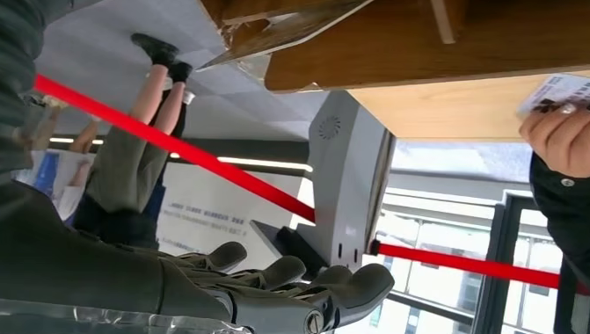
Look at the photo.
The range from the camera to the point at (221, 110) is 3.42 metres.
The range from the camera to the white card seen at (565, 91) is 0.39 metres.
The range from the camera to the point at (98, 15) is 2.23 metres.
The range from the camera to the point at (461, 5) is 0.14 metres.
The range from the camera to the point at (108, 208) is 2.14 metres.
